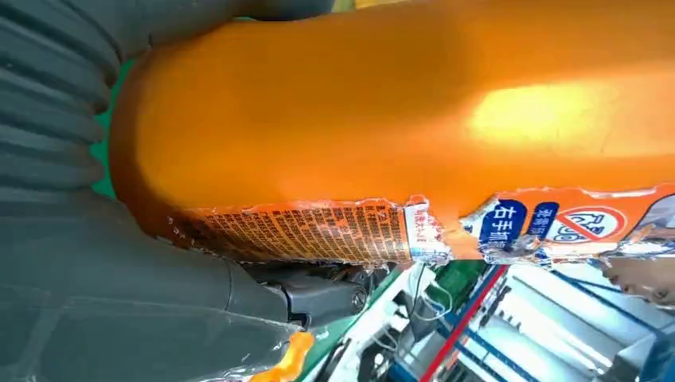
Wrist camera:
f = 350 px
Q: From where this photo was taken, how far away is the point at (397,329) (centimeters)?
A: approximately 112.3 centimeters
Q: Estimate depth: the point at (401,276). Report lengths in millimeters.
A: approximately 870 millimeters
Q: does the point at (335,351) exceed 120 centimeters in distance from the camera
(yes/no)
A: no
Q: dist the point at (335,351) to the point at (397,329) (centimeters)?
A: approximately 35.4 centimeters
